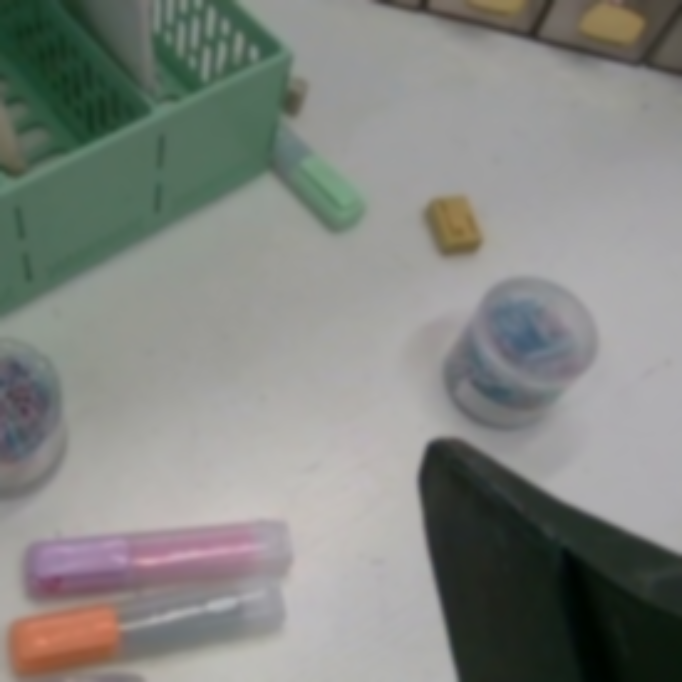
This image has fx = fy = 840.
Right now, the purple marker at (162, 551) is 22.9 cm from the gripper tips.
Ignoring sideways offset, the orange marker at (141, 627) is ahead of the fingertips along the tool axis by 5.4 cm.
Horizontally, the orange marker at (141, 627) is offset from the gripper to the left.
